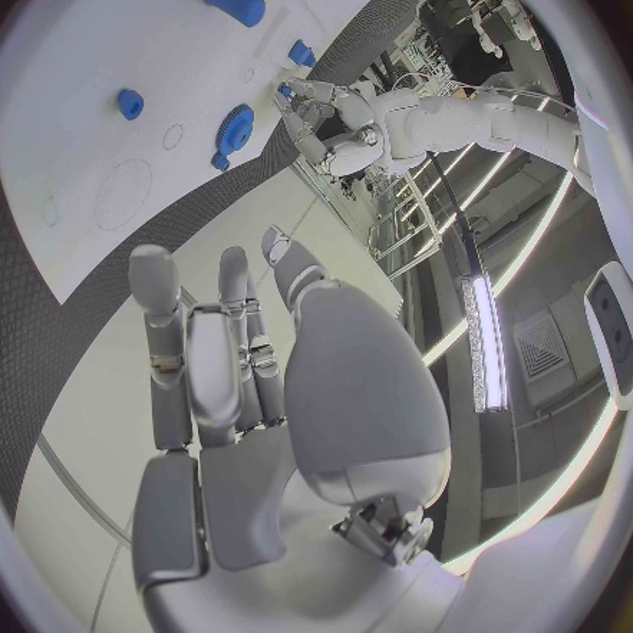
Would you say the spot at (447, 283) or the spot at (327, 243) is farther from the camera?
The spot at (447, 283)
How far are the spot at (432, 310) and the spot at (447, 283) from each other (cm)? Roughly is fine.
Roughly 36 centimeters
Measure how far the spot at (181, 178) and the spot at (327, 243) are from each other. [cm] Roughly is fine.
Roughly 102 centimeters
